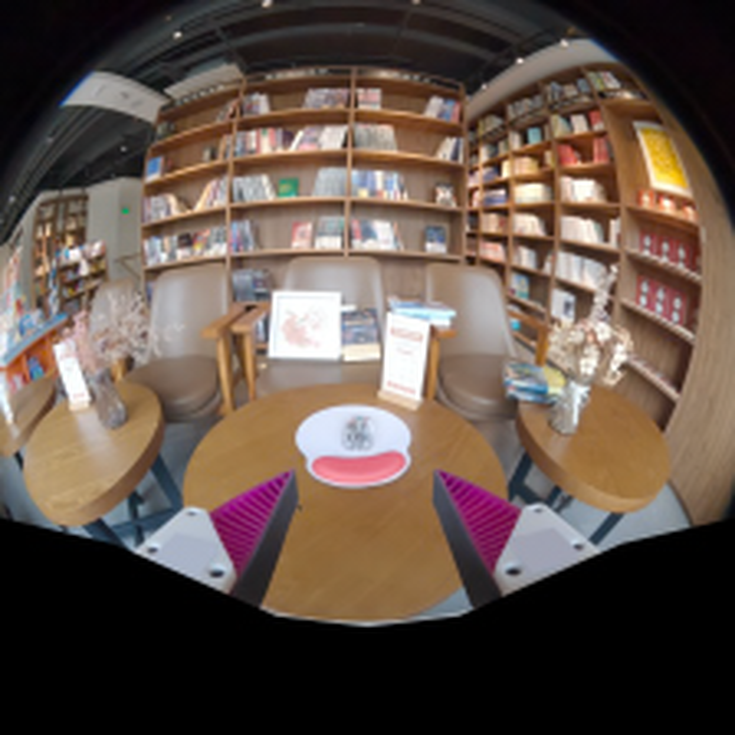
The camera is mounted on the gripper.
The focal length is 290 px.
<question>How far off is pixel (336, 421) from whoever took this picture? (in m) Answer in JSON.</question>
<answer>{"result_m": 0.632}</answer>
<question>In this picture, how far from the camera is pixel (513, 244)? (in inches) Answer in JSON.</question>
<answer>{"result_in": 112.1}</answer>
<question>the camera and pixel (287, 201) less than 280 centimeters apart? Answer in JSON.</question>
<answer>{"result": true}</answer>
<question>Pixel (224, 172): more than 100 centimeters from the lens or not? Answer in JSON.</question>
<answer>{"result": true}</answer>
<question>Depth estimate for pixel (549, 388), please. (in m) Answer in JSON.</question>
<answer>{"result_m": 0.723}</answer>
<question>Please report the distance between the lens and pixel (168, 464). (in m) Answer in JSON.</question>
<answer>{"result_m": 1.109}</answer>
